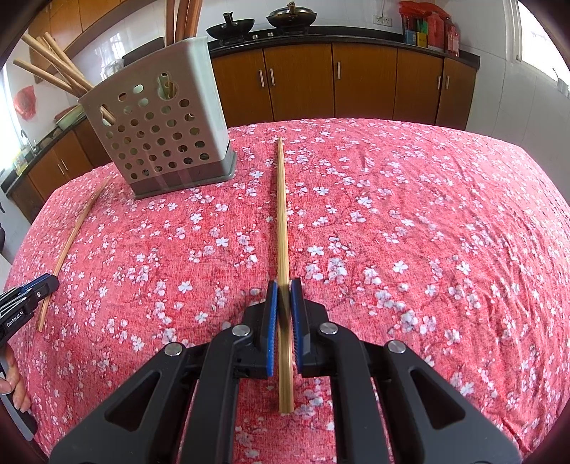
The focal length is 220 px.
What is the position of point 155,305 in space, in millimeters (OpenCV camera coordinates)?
(-92, 52, 130)

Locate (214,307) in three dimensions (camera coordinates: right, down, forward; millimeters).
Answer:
(-44, 47, 128)

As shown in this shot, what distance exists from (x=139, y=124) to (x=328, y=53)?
48.22 inches

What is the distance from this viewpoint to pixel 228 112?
1159 millimetres

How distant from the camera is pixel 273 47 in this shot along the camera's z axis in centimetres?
87.1

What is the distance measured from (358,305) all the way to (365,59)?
1375 millimetres

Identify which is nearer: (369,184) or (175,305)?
(175,305)

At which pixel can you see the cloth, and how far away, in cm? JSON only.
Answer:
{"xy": [428, 214], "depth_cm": 15.9}

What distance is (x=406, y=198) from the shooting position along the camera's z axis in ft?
0.566

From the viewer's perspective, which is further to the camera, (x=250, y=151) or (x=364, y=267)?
(x=250, y=151)

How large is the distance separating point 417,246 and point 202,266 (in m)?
0.156

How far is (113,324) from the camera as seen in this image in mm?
120

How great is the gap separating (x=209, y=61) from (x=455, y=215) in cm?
26.2

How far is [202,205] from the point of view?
19.3 cm

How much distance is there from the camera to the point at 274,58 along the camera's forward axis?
0.922 meters

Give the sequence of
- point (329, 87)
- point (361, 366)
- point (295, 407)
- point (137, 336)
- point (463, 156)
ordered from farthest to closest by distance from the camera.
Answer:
point (329, 87)
point (463, 156)
point (137, 336)
point (295, 407)
point (361, 366)

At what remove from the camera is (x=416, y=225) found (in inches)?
5.99

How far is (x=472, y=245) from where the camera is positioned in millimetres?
131
